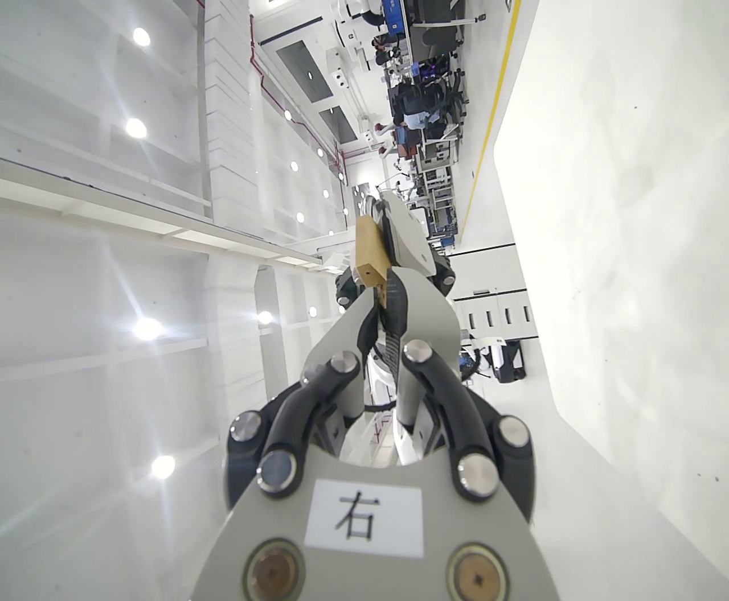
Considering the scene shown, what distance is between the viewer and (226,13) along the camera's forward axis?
343.7 cm

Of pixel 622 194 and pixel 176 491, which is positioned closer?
pixel 622 194

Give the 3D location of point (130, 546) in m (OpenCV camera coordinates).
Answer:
(-1.978, 2.162, 1.910)

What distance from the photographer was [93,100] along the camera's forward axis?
7.573 feet

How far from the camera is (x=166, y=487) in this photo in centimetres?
229.6

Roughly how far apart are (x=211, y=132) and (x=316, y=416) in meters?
4.242

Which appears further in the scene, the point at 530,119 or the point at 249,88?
the point at 249,88

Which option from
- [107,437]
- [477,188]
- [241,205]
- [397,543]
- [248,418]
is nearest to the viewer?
[397,543]

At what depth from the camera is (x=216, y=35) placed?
10.759 ft

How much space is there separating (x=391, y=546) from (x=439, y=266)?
0.161 meters

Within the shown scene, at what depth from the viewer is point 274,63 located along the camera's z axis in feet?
15.246

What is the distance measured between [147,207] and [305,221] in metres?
3.008

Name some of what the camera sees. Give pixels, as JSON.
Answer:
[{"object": "key", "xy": [383, 293]}]

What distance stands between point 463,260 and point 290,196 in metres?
3.545

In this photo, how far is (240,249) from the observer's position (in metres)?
3.276

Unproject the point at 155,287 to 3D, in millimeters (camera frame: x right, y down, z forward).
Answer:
(-2130, 6, 2611)

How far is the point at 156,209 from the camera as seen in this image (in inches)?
91.30

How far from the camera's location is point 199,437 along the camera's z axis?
8.852ft
